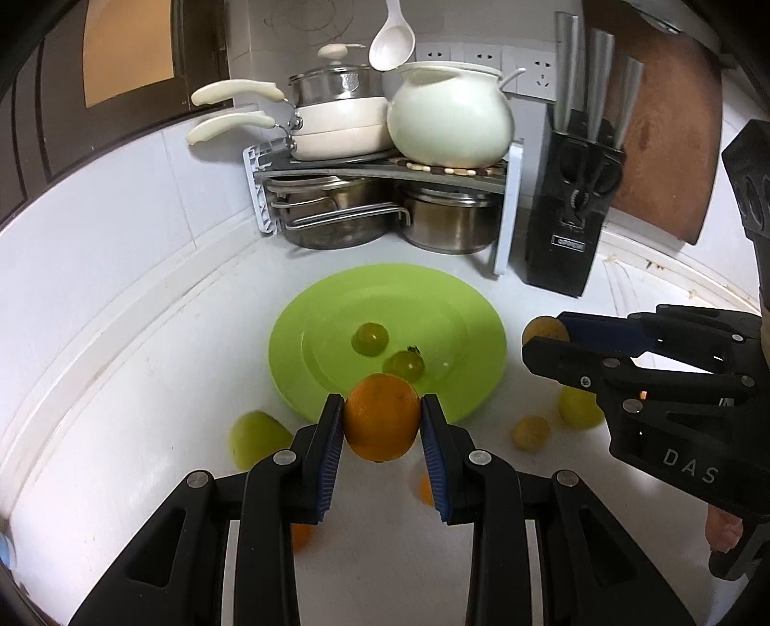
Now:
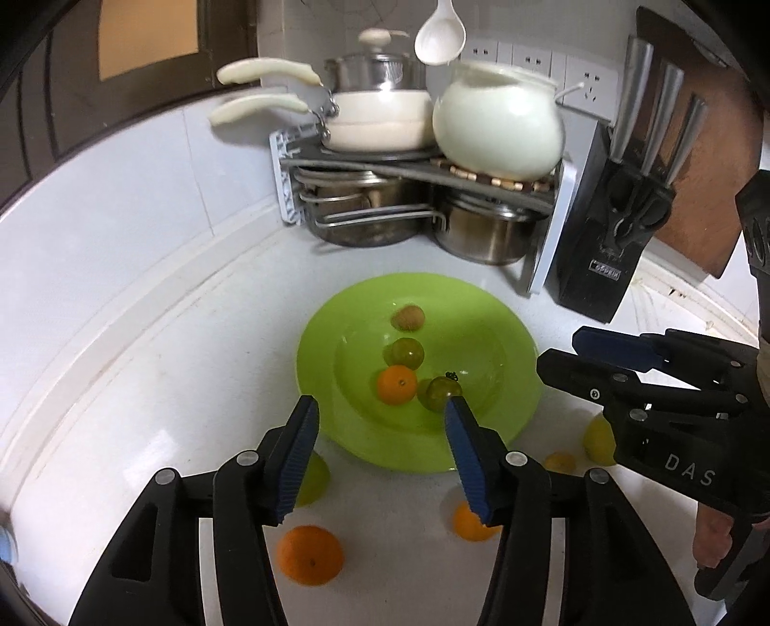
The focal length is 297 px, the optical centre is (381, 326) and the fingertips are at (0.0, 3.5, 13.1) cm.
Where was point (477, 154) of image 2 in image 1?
[429, 147]
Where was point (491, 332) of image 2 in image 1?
[455, 312]
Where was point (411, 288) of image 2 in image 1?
[378, 278]
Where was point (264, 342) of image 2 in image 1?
[243, 337]
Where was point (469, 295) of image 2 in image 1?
[434, 280]
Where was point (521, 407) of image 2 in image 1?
[486, 378]
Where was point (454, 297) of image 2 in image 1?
[419, 283]
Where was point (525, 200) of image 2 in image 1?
[481, 184]
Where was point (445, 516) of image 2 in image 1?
[414, 486]
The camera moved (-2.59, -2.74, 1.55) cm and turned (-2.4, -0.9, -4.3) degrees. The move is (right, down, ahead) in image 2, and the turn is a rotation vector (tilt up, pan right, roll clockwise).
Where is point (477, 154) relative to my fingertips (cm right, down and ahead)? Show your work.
Same point in image 1: (429, 147)
Lens distortion: too large to triangulate
Estimated depth ≈ 25.2 cm
Right of the camera ≈ 9.7 cm
Down from the camera ≈ -17.4 cm
From the fingertips = (right, down, depth) - fingertips = (9.7, -17.4, 25.2) - (0.0, 3.5, 13.1) = (9.7, -20.9, 12.1) cm
Would closing now pinch that exact spot? no
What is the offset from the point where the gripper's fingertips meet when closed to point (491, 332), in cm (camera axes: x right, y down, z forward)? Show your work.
Same point in image 1: (455, 312)
Lens distortion: too large to triangulate
Estimated depth ≈ 28.0 cm
Right of the camera ≈ 10.9 cm
Down from the camera ≈ 0.6 cm
From the fingertips = (right, down, depth) - fingertips = (10.9, 0.6, 28.0) - (0.0, 3.5, 13.1) = (10.9, -2.9, 14.9) cm
Would closing now pinch that exact spot? no
